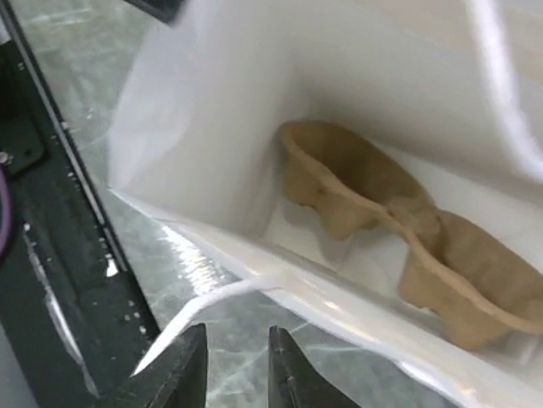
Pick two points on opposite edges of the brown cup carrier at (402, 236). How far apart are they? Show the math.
Actual size ≈ 19.8 cm
Endpoints: (286, 148), (532, 334)
Size in pixels = √((532 − 286)² + (334 − 148)²) = 308 px
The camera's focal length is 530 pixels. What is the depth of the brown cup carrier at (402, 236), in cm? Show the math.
Distance from the camera = focal length × actual size ÷ size in pixels = 530 × 19.8 ÷ 308 = 34.1 cm
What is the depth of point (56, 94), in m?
0.475
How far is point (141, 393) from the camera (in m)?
0.097
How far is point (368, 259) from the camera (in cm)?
42.5
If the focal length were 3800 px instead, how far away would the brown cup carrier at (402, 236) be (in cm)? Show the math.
Distance from the camera = focal length × actual size ÷ size in pixels = 3800 × 19.8 ÷ 308 = 244.3 cm
